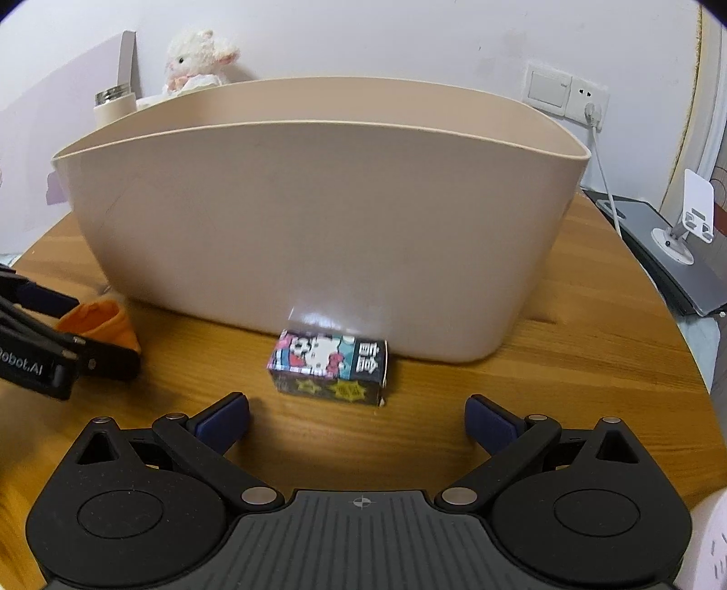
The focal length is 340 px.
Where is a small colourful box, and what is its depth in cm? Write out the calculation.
Location: (339, 367)
Edge pixels: (270, 359), (385, 373)
Apparent span = sqrt((385 - 270)^2 + (373 - 359)^2) = 116 px
True span: about 5.1 cm
Depth = focal length * true span / apparent span = 340 * 5.1 / 116 = 14.9 cm
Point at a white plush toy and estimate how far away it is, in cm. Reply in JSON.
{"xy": [198, 56], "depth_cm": 38.6}
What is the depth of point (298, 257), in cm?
12.8
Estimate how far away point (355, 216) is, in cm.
11.0
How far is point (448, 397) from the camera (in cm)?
16.0
